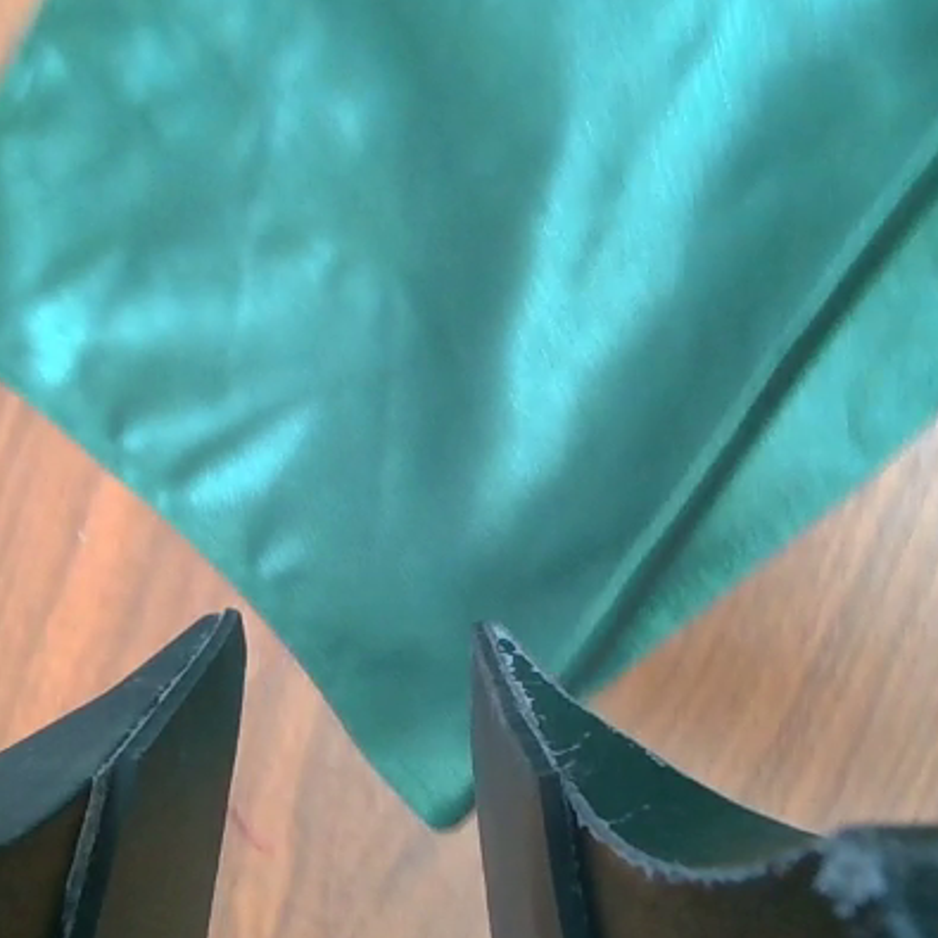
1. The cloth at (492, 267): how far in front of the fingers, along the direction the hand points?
11.9 centimeters.
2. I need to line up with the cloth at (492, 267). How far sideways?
Right: 3.1 centimeters.
